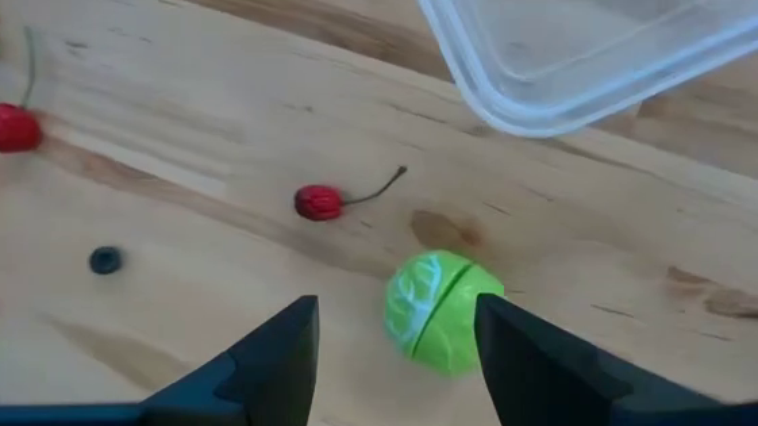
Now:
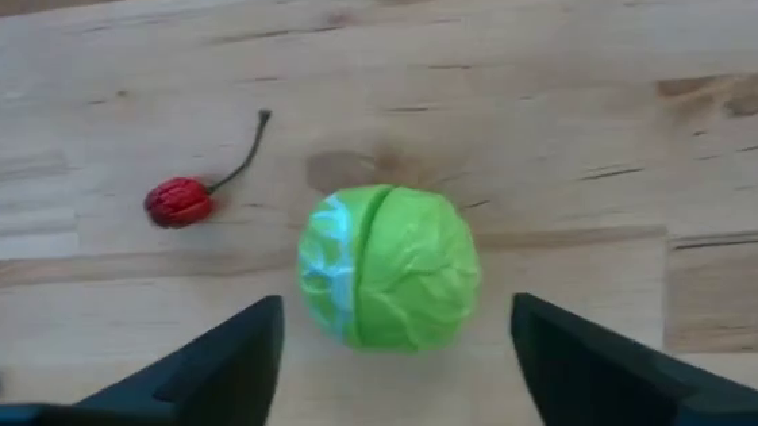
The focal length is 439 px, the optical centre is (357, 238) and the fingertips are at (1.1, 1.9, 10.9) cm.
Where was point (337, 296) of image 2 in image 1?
[413, 321]
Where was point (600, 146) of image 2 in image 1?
[615, 291]
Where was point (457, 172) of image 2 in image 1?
[512, 264]
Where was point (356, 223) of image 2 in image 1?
[445, 282]
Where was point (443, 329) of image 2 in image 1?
[467, 367]
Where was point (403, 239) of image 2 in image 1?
[469, 304]
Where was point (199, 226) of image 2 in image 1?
[322, 222]
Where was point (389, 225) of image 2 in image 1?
[464, 291]
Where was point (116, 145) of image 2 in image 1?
[285, 140]
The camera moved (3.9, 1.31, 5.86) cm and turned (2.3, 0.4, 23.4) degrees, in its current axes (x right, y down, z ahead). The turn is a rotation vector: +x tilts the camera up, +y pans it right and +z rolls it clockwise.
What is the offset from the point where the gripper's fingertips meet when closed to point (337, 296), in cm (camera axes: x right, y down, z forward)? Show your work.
Same point in image 1: (413, 321)
Lens distortion: small
Corrected for the turn = (413, 321) rotated by (-2.3, -0.4, -23.4) degrees = (442, 310)
Disparity in x = 442 - 337 = 105 px
Pixels from centre = 442 - 357 = 85 px
Depth = (focal length × move right - pixels from centre × move ahead) / disparity = (439 × 3.9 - 85 × 5.86) / 105 = (1712.1 - 498.1) / 105 = 1214 / 105 = 11.6 cm
Right of the camera = (x - centre x) × depth / focal length = (337 - 357) × 11.6 / 439 = -0.5 cm
Down from the camera = (y - centre y) × depth / focal length = (296 - 238) × 11.6 / 439 = 1.5 cm
Offset = (right, down, depth) - fingertips = (-0.5, 1.5, 11.6) - (1.1, 1.9, 10.9) = (-1.6, -0.4, 0.7) cm
Between the fingers? maybe
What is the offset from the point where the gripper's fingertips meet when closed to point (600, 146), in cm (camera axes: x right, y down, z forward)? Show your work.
Same point in image 1: (615, 291)
Lens distortion: small
Corrected for the turn = (615, 291) rotated by (-2.3, -0.4, -23.4) degrees = (615, 202)
Disparity in y = 202 - 146 = 56 px
Pixels from centre = 202 - 238 = -36 px
Depth = (focal length × move down - pixels from centre × move ahead) / disparity = (439 × 1.31 - (-36) × 5.86) / 56 = (575.09 - (-210.96)) / 56 = 786.05 / 56 = 14.0 cm
Right of the camera = (x - centre x) × depth / focal length = (600 - 357) × 14.0 / 439 = 7.7 cm
Down from the camera = (y - centre y) × depth / focal length = (146 - 238) × 14.0 / 439 = -2.9 cm
Offset = (right, down, depth) - fingertips = (7.7, -2.9, 14.0) - (1.1, 1.9, 10.9) = (6.6, -4.8, 3.1) cm
Between the fingers? no
